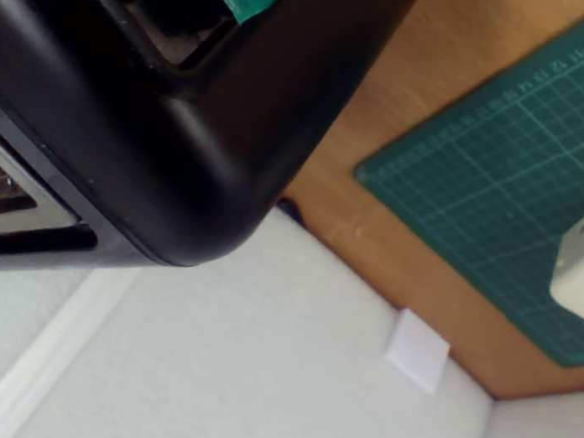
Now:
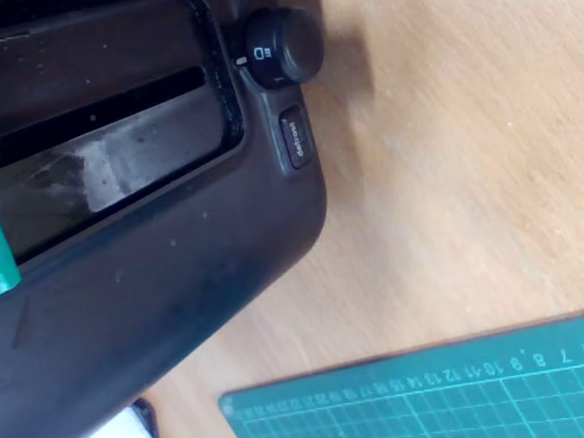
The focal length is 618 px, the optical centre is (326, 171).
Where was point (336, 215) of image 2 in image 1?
out of view
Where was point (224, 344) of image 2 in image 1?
[347, 120]
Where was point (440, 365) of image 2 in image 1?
[546, 61]
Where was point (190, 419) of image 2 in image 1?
[329, 199]
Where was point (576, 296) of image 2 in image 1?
out of view
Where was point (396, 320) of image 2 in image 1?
[501, 37]
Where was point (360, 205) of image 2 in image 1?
out of view
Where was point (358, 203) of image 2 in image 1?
out of view
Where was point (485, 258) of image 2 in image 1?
out of view
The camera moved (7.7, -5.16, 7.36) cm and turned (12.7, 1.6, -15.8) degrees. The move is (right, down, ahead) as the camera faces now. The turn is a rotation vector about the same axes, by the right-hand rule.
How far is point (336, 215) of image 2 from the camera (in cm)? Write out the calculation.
Same point in image 1: out of view, so can't triangulate
Depth by eye ≈ 37.7 cm
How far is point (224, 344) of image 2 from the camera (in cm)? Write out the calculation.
Same point in image 1: (347, 120)
Lens distortion: small
Corrected for the turn = (347, 120) rotated by (-12.7, -1.6, 15.8) degrees = (324, 261)
Disparity in x = 324 - 224 = 100 px
Pixels from centre = 324 - 326 = -2 px
Depth = (focal length × move right - pixels from centre × move ahead) / disparity = (618 × 7.7 - (-2) × 7.36) / 100 = (4758.6 - (-14.72)) / 100 = 4773.32 / 100 = 47.7 cm
